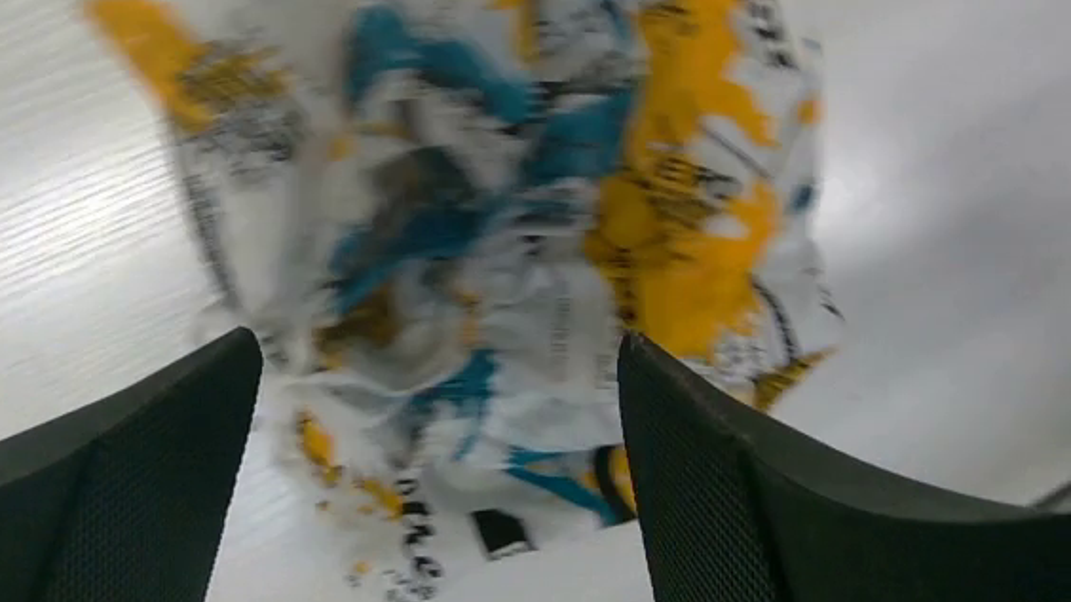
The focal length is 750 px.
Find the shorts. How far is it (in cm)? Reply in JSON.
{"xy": [502, 160], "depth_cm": 25.0}
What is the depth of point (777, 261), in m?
0.30
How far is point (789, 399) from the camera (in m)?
0.38
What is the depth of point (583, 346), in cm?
28.5
